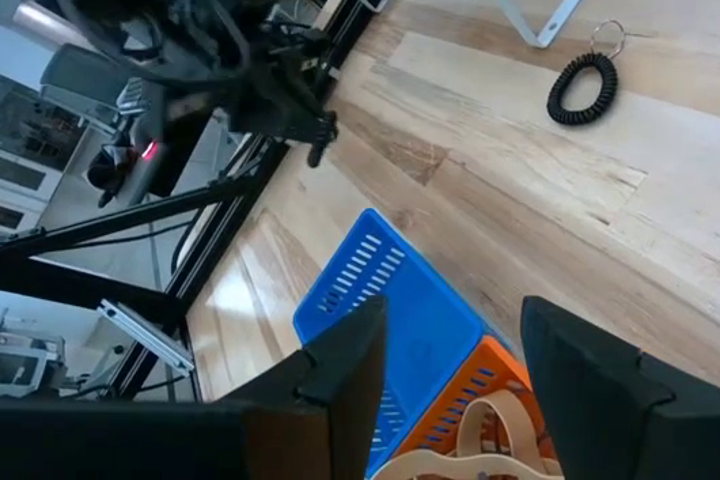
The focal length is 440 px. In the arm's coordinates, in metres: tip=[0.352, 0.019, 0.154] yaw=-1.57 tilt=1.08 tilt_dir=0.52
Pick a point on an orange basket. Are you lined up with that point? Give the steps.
Orange basket: at (489, 373)
Where the gripper would land if lowered vertically: (665, 399)
Error right in the picture ~ -0.074 m
Error up in the picture ~ 0.017 m
Picture right, in the arm's axes = (cos(yaw), sin(yaw)) = (cos(-1.57), sin(-1.57)) = (0.001, -1.000)
Picture up, in the arm's axes = (-sin(yaw), cos(yaw)) = (1.000, 0.001)
Move = error right * picture right + error up * picture up = -0.074 * (0.001, -1.000) + 0.017 * (1.000, 0.001) = (0.017, 0.074) m
New position = tip + move = (0.352, 0.019) + (0.017, 0.074) = (0.369, 0.093) m
Length of the move = sqrt(0.017**2 + 0.074**2) = 0.076 m
Lined up (within 0.02 m)? 0.076 >= 0.02, so no
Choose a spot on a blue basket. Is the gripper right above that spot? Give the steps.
Blue basket: at (378, 267)
Where the gripper would land if lowered vertically: (665, 399)
Error right in the picture ~ -0.182 m
Error up in the picture ~ 0.121 m
Picture right, in the arm's axes = (cos(yaw), sin(yaw)) = (cos(-1.57), sin(-1.57)) = (0.001, -1.000)
Picture up, in the arm's axes = (-sin(yaw), cos(yaw)) = (1.000, 0.001)
Move = error right * picture right + error up * picture up = -0.182 * (0.001, -1.000) + 0.121 * (1.000, 0.001) = (0.121, 0.182) m
New position = tip + move = (0.352, 0.019) + (0.121, 0.182) = (0.473, 0.201) m
Length of the move = sqrt(0.121**2 + 0.182**2) = 0.219 m
Lined up (within 0.02 m)? 0.219 >= 0.02, so no
